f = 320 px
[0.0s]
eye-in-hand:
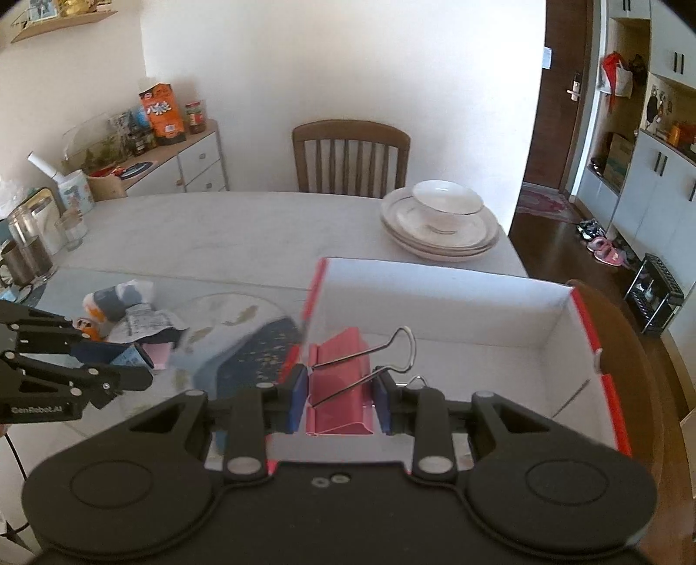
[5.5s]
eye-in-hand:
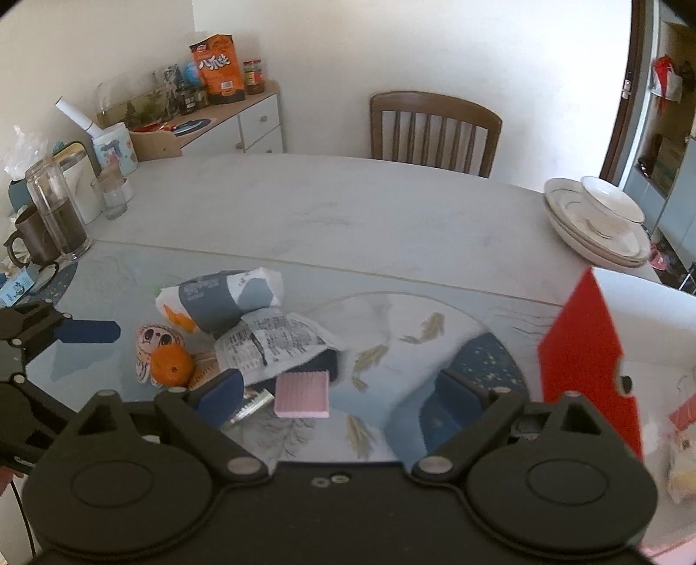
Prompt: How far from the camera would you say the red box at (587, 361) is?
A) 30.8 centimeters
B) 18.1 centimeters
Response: B)

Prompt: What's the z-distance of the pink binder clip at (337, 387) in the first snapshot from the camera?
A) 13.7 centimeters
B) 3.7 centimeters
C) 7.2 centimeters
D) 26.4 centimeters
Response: A)

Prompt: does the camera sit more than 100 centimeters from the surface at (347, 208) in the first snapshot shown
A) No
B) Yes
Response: A)

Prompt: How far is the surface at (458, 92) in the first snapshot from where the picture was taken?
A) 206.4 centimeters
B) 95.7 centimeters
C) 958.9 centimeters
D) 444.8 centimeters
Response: B)

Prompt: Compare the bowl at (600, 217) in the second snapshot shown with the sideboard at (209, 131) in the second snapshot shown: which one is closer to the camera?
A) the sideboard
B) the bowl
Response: B)

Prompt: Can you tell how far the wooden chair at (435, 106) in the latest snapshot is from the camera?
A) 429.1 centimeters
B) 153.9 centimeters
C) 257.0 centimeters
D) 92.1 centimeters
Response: D)

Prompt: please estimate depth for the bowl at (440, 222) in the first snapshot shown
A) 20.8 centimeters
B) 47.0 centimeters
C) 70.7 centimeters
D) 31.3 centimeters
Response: B)

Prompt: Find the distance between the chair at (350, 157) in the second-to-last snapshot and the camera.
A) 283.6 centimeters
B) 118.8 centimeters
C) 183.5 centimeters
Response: B)

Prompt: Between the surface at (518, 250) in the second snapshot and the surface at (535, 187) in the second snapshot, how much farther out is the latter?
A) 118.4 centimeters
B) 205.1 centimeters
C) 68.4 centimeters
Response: C)

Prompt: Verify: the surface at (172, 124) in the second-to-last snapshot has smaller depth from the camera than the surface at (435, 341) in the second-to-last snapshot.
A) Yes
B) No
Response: B)

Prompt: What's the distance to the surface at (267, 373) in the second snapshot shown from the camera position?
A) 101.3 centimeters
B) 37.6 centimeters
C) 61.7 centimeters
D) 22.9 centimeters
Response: D)

